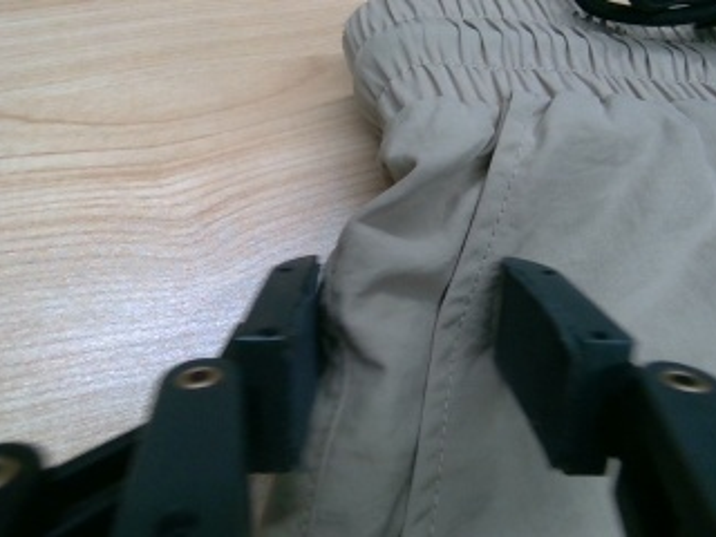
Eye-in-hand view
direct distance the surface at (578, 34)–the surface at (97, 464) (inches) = 6.7
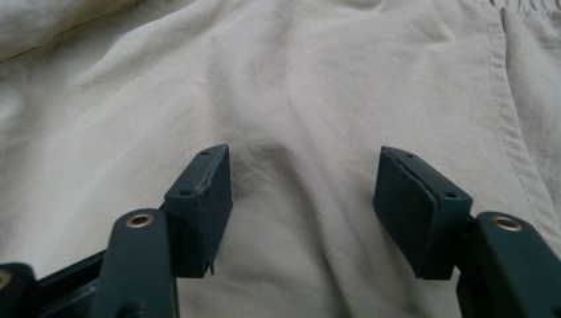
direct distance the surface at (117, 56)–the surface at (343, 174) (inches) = 5.1
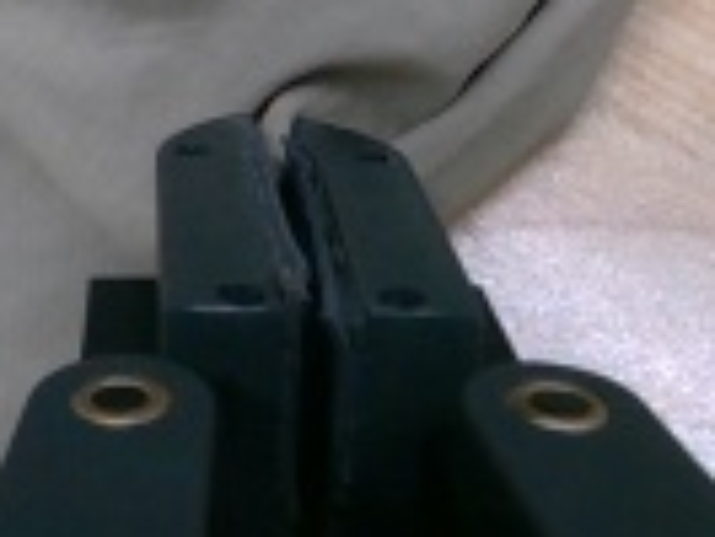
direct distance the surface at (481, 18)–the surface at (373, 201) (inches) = 1.1
